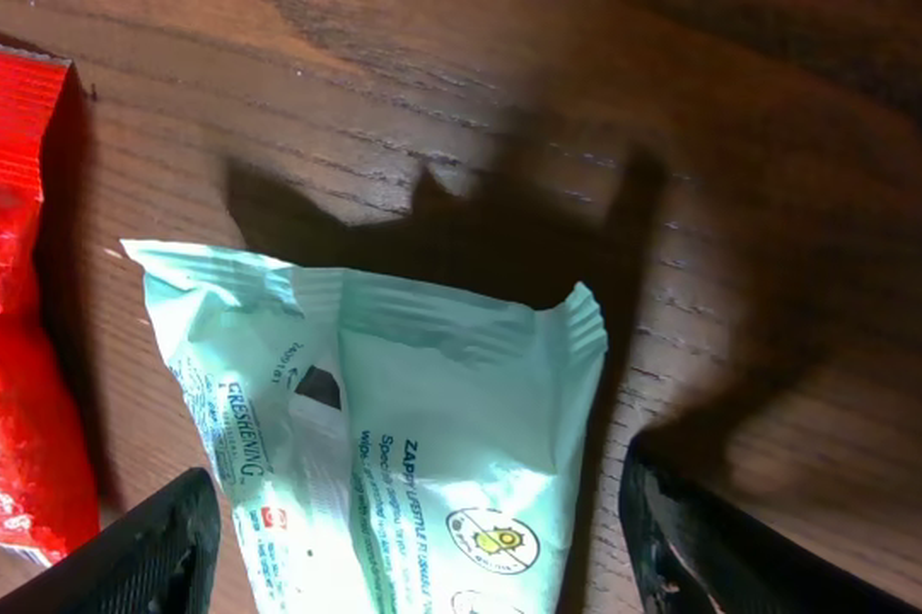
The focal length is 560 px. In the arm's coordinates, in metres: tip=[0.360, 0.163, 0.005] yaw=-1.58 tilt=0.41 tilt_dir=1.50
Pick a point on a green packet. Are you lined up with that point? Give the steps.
Green packet: pixel (390, 393)
Spot straight below the gripper: (405, 507)
Gap right in the image ≈ -0.001 m
Gap up in the image ≈ 0.024 m
Image right, in the arm's axes = (cos(yaw), sin(yaw)) = (cos(-1.58), sin(-1.58)) = (-0.009, -1.000)
Image up, in the arm's axes = (-sin(yaw), cos(yaw)) = (1.000, -0.009)
Move = gap right × image right + gap up × image up = -0.001 × (-0.009, -1.000) + 0.024 × (1.000, -0.009) = (0.024, 0.001) m
Target = tip + move = (0.360, 0.163) + (0.024, 0.001) = (0.384, 0.164) m
Length of the move = √(0.024² + 0.001²) = 0.024 m
Lined up (within 0.02 m)? 0.024 ≥ 0.02, so no
